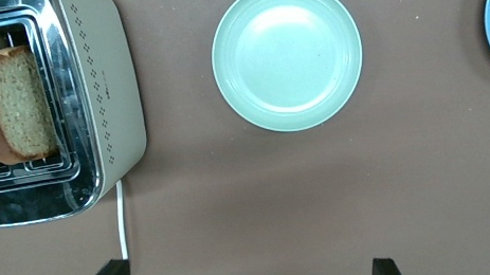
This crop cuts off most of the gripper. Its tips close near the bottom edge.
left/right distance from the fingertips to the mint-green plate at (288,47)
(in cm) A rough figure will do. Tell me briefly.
Approximately 2 cm to the right.
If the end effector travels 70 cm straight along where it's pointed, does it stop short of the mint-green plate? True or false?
false
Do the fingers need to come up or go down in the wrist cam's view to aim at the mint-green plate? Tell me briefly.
In the picture, up.
